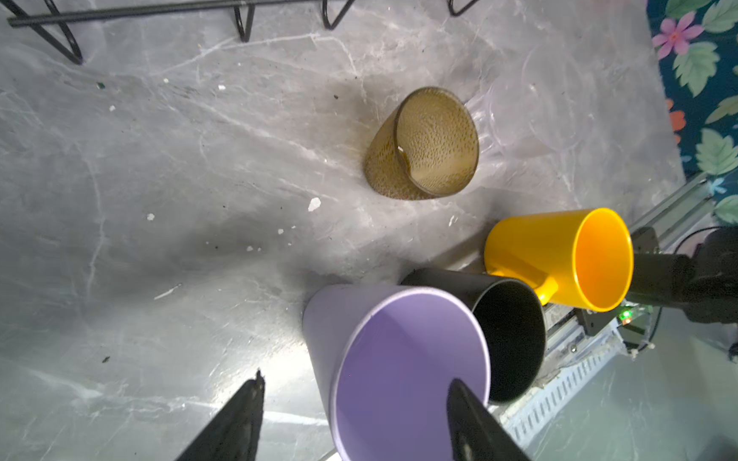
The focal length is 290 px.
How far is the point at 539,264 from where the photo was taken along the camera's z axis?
252 mm

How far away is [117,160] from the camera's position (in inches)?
7.46

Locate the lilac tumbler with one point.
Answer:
[405,373]

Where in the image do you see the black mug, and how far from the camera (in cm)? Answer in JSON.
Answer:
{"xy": [507, 329], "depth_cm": 23.9}

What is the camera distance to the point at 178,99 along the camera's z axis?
0.677 ft

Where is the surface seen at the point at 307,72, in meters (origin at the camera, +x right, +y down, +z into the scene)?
(-0.055, -0.129, 0.248)

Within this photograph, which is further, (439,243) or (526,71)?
(526,71)

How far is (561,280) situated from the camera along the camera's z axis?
9.34 inches

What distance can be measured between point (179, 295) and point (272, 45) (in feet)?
0.66

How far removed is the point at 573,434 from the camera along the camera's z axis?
0.36 meters

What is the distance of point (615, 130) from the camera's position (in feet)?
1.43

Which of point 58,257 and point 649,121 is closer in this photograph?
point 58,257

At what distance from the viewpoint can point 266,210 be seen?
229 mm

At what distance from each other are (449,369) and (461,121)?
6.61 inches

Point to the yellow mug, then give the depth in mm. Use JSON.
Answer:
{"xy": [556, 259], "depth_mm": 239}

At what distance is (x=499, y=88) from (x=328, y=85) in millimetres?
212

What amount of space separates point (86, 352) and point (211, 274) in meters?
0.09

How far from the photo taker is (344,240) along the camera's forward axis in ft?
0.84

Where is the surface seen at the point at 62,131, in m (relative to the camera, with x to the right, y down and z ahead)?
(-0.202, -0.061, 0.178)
